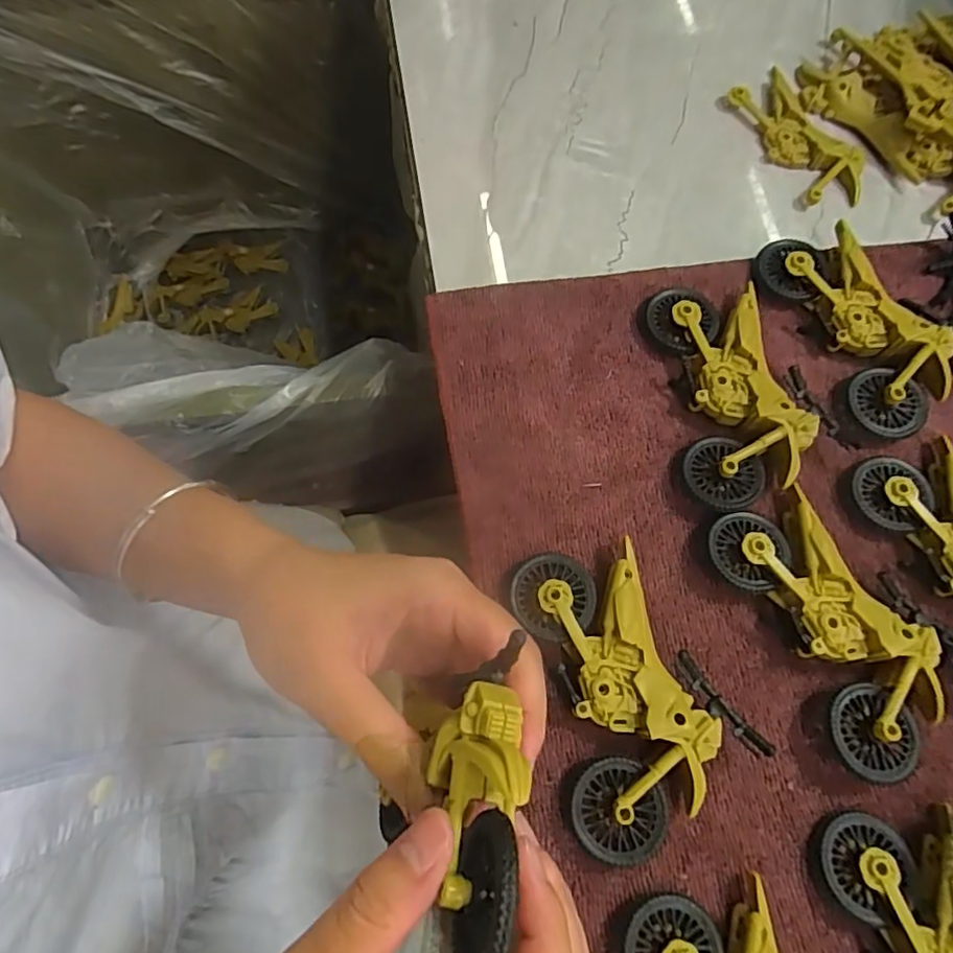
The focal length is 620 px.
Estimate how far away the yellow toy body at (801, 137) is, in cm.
36.4
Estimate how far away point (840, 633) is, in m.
0.251
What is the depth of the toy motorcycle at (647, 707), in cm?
25.1
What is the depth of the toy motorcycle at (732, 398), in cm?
29.6
